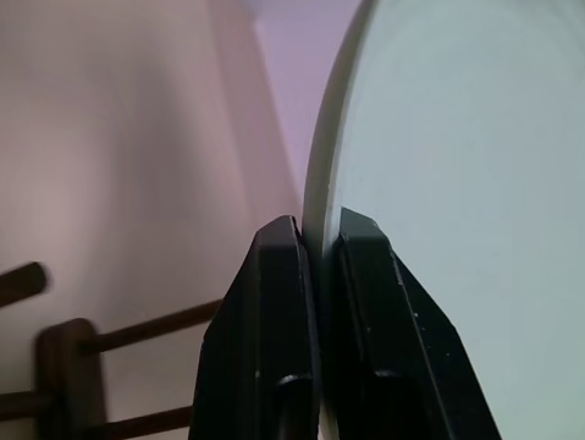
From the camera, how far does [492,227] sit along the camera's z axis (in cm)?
15.1

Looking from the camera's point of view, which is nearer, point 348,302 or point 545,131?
point 348,302

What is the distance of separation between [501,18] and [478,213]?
60mm

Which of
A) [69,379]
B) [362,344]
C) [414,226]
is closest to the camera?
[362,344]

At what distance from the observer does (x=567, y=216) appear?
0.178m

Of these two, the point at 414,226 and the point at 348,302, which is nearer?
the point at 348,302

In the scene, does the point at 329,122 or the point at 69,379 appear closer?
the point at 329,122

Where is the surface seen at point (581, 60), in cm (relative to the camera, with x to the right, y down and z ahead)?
(10.3, -5.7, 17.6)

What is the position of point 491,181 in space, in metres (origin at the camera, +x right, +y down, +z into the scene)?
(0.061, -0.012, 0.151)

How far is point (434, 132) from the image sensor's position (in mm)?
134

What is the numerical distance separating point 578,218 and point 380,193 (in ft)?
0.339

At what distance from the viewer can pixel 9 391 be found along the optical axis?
20.1cm

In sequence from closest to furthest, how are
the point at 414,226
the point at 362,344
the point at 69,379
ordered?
1. the point at 362,344
2. the point at 414,226
3. the point at 69,379

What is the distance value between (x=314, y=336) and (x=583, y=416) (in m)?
0.147

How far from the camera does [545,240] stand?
0.170m

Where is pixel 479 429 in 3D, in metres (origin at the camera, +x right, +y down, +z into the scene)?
(0.022, 0.025, 0.060)

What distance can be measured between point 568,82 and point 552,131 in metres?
0.019

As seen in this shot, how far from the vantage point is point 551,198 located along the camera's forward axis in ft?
0.566

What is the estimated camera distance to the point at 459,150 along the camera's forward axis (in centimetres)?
14.1

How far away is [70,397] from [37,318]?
4.3cm

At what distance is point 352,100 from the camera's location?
0.264 feet

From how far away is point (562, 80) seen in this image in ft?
0.566

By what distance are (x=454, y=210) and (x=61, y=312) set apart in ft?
0.659
